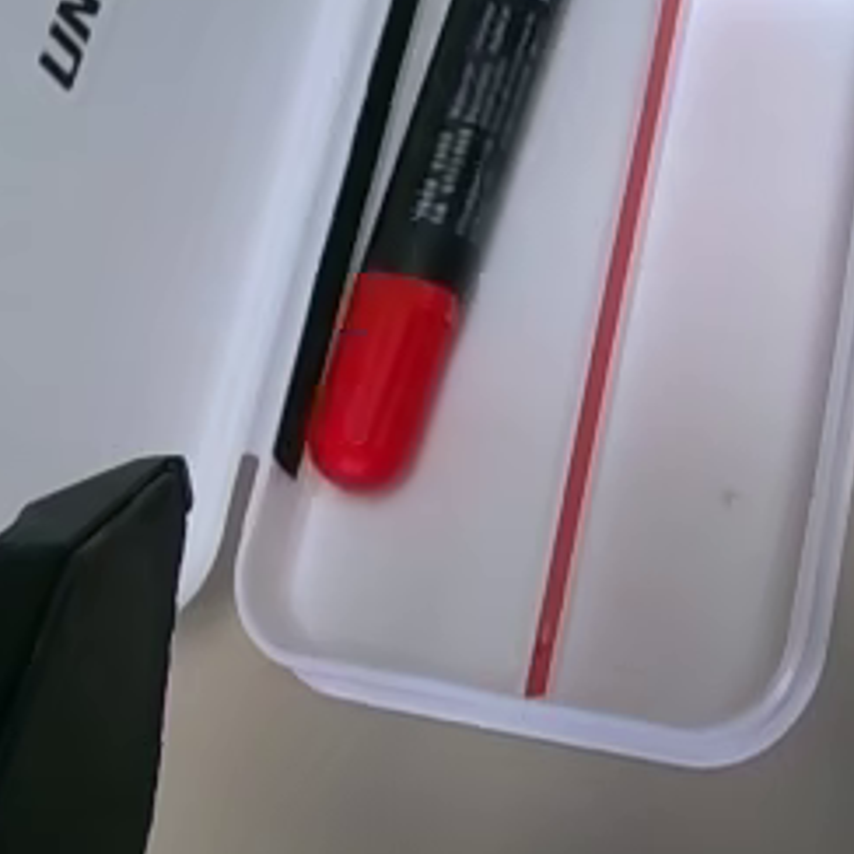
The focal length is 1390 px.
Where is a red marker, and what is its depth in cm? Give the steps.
Pixel: (397, 327)
Edges: (410, 130), (506, 161)
Size in pixels = sqrt((506 - 410)^2 + (161 - 130)^2) = 101 px
Actual size: about 1.7 cm
Depth = focal length * actual size / size in pixels = 1390 * 1.7 / 101 = 23.4 cm
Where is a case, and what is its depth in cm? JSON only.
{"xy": [33, 159], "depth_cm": 19.1}
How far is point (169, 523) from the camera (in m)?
0.122
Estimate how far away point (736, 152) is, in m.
0.231
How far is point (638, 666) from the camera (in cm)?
20.9
